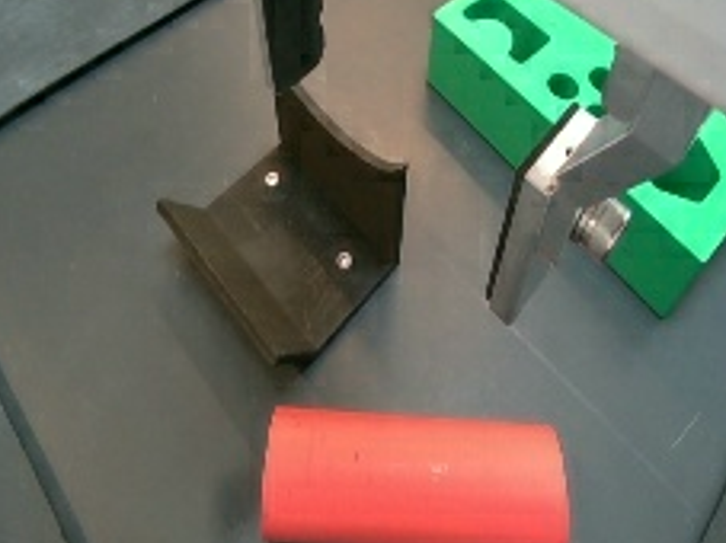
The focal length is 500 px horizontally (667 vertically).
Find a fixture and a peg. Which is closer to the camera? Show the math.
Fixture: pixel (292, 231), depth ≈ 34.7 cm
Peg: pixel (417, 483), depth ≈ 24.5 cm
Comparison: 24.5 < 34.7
Closer: peg
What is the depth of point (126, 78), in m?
0.424
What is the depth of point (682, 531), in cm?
27.0
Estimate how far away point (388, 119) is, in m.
0.407
